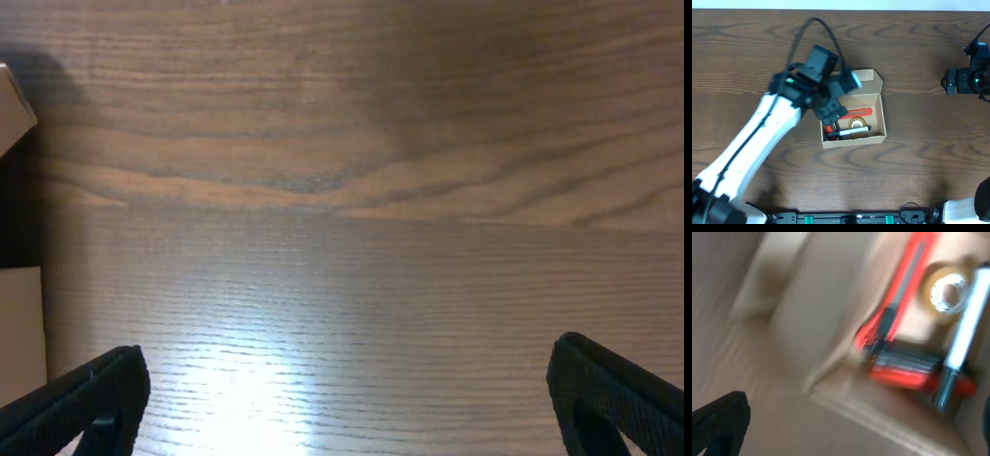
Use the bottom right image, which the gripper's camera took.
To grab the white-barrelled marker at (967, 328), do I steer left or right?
right
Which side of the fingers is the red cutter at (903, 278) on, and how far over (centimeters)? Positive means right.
4.4
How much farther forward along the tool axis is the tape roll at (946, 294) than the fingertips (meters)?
0.169
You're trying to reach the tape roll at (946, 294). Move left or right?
right
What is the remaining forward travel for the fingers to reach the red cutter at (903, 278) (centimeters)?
18.3
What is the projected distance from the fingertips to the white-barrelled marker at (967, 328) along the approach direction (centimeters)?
14.2
